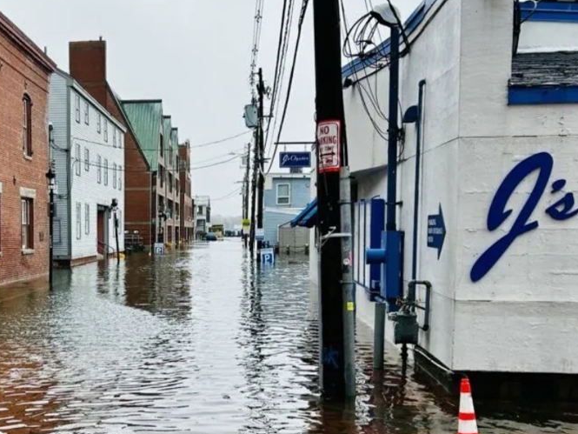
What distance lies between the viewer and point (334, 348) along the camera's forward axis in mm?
6697

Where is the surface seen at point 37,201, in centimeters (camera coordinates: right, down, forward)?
(-990, -62, 2332)

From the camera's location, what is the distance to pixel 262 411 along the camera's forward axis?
21.0 feet

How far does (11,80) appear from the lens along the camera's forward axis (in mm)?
20371

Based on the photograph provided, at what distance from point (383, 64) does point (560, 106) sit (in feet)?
11.6

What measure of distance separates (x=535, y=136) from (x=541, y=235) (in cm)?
108

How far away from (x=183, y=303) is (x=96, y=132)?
70.0 ft

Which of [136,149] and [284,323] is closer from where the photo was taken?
[284,323]

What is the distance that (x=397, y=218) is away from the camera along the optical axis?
9.62 meters

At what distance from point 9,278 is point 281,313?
11.2 meters

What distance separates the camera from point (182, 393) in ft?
22.8

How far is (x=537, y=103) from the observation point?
277 inches

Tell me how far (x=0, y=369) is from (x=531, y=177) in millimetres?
6965

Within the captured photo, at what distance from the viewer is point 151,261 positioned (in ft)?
112

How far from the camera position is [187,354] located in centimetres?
911

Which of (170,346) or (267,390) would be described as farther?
(170,346)

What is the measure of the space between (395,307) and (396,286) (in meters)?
0.40

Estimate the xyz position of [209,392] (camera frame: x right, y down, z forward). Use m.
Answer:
(-0.92, 2.03, 7.07)

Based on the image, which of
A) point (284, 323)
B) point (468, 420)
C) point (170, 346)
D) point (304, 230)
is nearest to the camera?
point (468, 420)

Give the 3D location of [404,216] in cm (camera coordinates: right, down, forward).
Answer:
(165, -1, 928)

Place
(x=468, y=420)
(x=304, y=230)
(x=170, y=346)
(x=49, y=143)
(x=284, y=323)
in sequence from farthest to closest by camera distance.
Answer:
(x=304, y=230) → (x=49, y=143) → (x=284, y=323) → (x=170, y=346) → (x=468, y=420)

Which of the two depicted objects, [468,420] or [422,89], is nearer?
[468,420]

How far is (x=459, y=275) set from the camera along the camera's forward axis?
7066 millimetres
